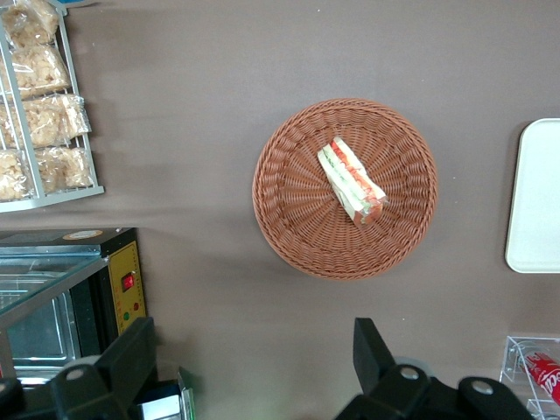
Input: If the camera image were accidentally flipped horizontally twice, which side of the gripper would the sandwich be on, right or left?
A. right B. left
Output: A
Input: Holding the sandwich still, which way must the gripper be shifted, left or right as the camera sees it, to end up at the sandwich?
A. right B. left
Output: A
